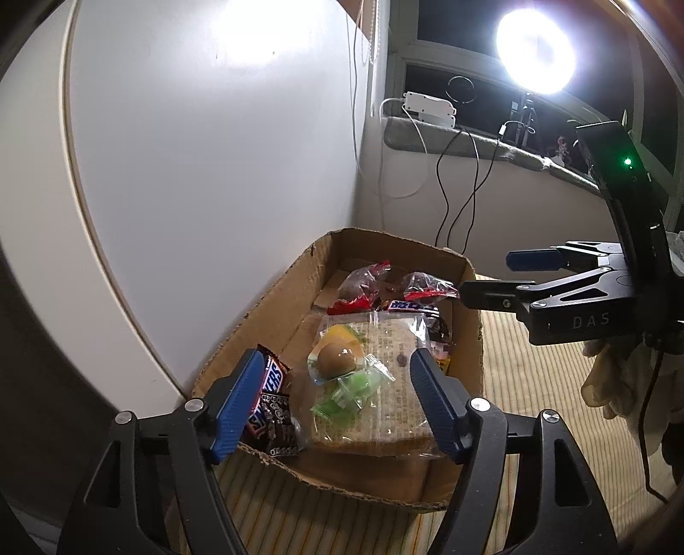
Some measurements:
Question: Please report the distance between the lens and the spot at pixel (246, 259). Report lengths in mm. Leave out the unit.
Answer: 210

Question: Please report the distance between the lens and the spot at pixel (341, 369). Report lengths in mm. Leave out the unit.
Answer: 164

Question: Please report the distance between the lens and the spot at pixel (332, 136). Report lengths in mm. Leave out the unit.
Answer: 354

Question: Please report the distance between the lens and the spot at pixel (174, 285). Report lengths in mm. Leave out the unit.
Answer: 131

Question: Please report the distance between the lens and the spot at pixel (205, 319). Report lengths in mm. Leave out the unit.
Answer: 166

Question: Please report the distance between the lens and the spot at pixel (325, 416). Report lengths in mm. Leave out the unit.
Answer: 146

